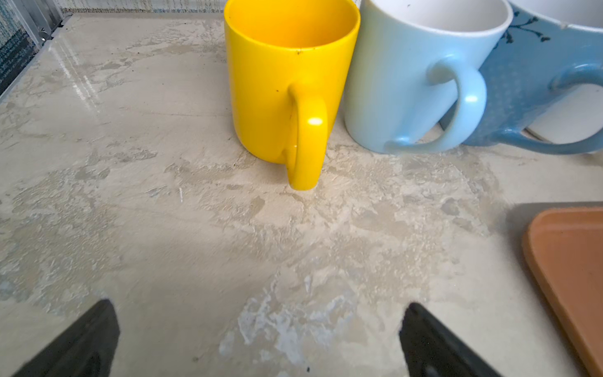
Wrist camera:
- Tell me the distance from the viewpoint to the yellow mug. Don't guess: give 'absent' if it isn't shown.
- 14.0 centimeters
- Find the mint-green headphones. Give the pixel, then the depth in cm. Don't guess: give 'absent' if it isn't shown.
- absent
- Judging from the image, how far is the surface at x=313, y=257 from the surface at x=372, y=314?
- 4.4 centimeters
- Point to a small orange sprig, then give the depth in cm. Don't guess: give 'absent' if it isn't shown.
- absent
